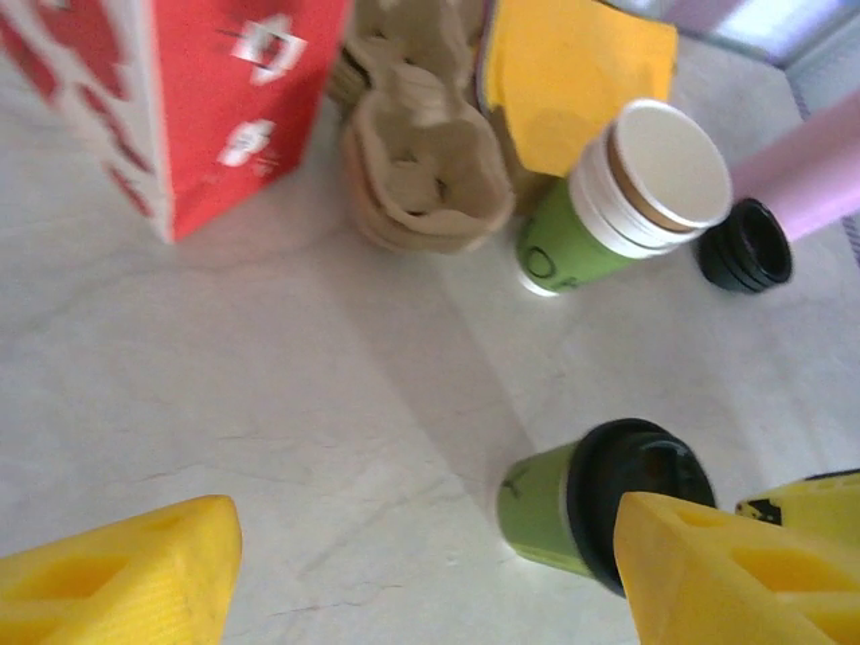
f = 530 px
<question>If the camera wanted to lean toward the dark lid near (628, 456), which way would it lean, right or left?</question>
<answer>right</answer>
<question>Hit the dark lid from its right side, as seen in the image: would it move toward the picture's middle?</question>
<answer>yes</answer>
